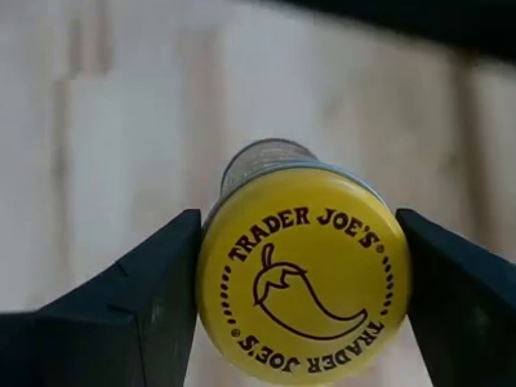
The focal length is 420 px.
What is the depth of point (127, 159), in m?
0.290
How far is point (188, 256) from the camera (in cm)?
8.5
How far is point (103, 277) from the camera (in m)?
0.069
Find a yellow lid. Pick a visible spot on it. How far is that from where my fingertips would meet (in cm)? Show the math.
Where the fingertips would meet: pixel (300, 228), depth ~ 10.9 cm
Yellow lid: pixel (305, 263), depth ~ 8.6 cm
Ahead = object depth - fingertip depth = 8.6 - 10.9 = -2.3 cm
Right of the fingertips ~ -0.1 cm
Down from the fingertips ~ 0.3 cm
Distance = sqrt(ahead**2 + right**2 + down**2) = sqrt((-2.3)**2 + (-0.1)**2 + 0.3**2) = 2.3 cm
